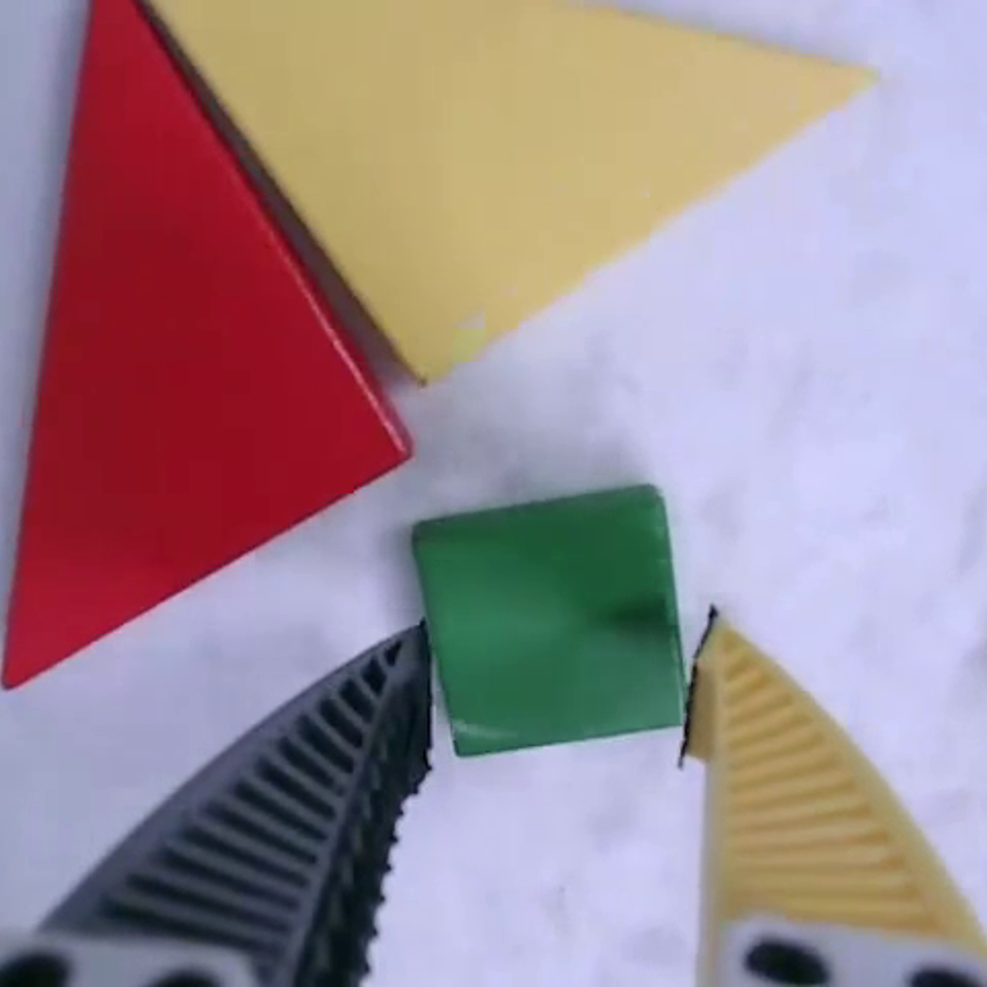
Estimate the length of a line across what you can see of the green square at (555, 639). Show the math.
Physical size ≈ 3.6 cm
Edge pixels: (534, 503), (572, 741)
Size in the image = √((572 - 534)² + (741 - 503)²) = 241 px
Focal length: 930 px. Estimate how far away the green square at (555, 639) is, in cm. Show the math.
Depth = focal length × physical size / size in the image = 930 × 3.6 / 241 = 13.9 cm
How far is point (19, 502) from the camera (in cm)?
13.4
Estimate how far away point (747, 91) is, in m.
0.115
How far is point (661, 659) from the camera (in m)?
0.131
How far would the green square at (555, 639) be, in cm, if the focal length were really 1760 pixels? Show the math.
Depth = focal length × physical size / size in the image = 1760 × 3.6 / 241 = 26.3 cm
